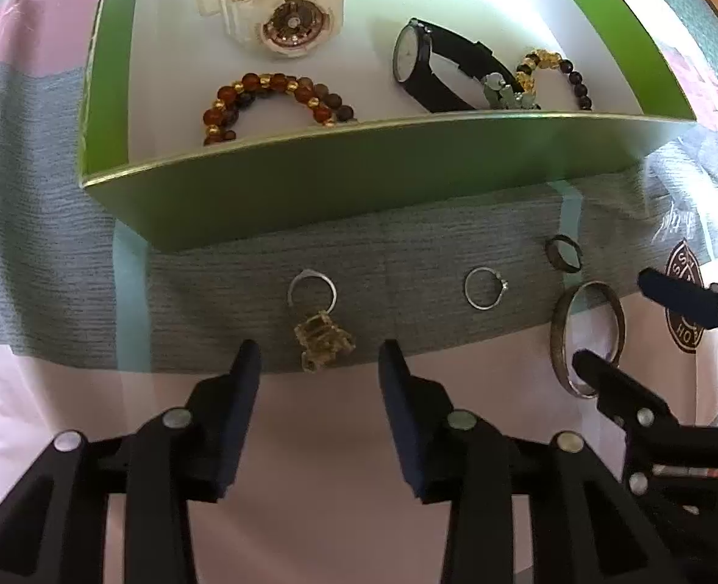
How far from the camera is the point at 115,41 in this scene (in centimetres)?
8.6

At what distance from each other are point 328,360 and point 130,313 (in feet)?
0.265

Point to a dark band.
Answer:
(562,252)

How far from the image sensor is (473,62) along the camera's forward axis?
0.554 feet

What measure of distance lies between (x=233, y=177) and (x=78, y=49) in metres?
0.170

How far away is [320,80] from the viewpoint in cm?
16.0

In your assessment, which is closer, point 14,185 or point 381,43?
point 14,185

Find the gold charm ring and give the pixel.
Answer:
[322, 339]

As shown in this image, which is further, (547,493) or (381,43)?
(381,43)

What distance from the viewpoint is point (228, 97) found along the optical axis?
0.453ft

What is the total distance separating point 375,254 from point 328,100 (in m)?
0.072

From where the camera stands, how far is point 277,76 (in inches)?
5.60

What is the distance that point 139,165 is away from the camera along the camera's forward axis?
0.069 m

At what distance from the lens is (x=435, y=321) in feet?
0.511

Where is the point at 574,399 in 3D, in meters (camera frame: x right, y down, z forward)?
(0.113, 0.058, 0.167)

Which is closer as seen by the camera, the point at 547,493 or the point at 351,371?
the point at 547,493

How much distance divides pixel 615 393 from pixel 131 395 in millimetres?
197

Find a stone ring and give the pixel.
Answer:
(485,288)

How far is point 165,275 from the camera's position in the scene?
13.4 centimetres

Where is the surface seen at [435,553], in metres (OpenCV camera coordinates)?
(0.039, 0.123, 0.142)
